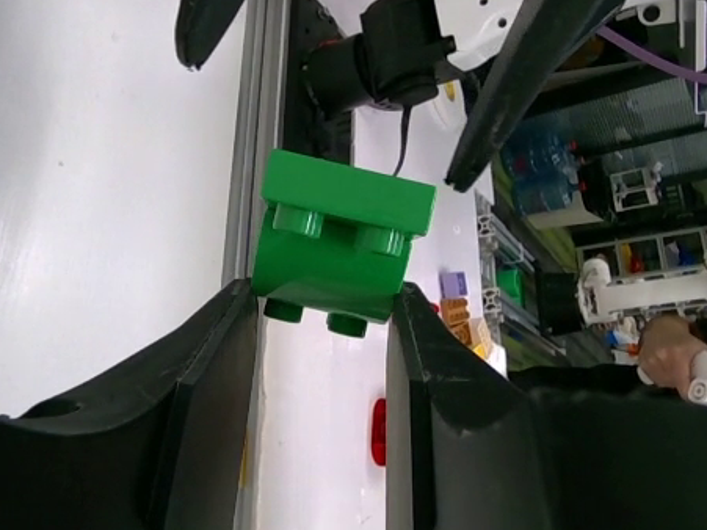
Compared with the spot at pixel (297,419), the spot at pixel (555,149) is farther from the lens by 11.8 ft.
The camera depth at the spot at pixel (433,319) is 0.4 ft.
Between the spot at pixel (618,68) and the spot at pixel (275,348), the nearer to the camera turns out to be the spot at pixel (275,348).
From the lens, the spot at pixel (522,195) is about 13.8 ft away.
The camera sees the spot at pixel (670,206) at a depth of 15.5 ft.
Measured point to point, the spot at pixel (522,195) and the spot at pixel (433,319) are 14.0 ft apart.
In the real scene, the spot at pixel (297,419) and the spot at pixel (670,206) are separated by 16.3 ft, point to point.
